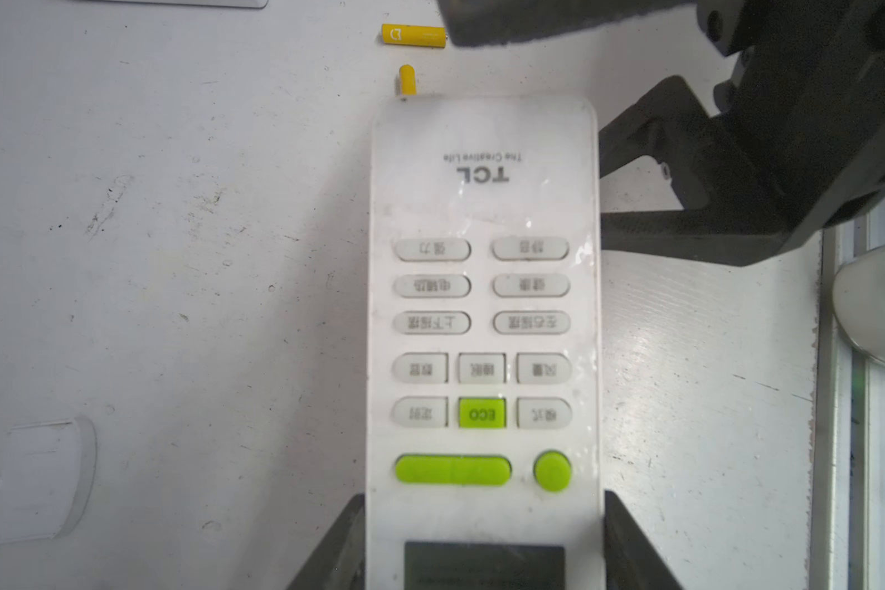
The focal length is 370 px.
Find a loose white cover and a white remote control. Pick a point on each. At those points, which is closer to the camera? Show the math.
Loose white cover: at (44, 476), depth ≈ 18.0 cm
White remote control: at (484, 312), depth ≈ 9.0 cm
Depths: 9.0 < 18.0
Closer to the camera: white remote control
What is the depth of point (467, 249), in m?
0.090
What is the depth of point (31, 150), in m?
0.230
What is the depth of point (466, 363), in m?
0.089
